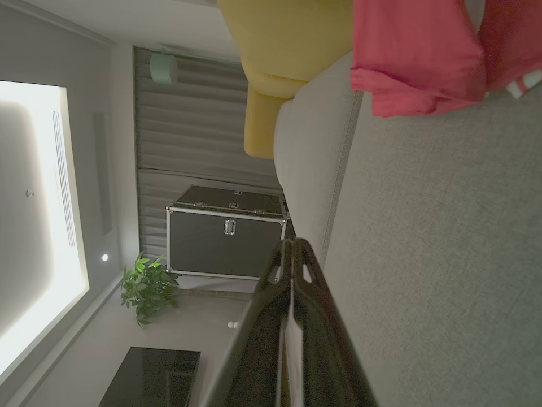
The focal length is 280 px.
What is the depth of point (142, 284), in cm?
320.0
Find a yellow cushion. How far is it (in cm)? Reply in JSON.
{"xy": [263, 105], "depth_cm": 260.5}
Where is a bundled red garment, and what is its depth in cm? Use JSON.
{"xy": [428, 65], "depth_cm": 14.9}
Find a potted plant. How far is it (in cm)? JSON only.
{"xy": [150, 284], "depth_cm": 328.2}
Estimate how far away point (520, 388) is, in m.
0.121
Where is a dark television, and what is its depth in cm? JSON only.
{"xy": [152, 380], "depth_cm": 249.5}
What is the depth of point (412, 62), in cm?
15.9
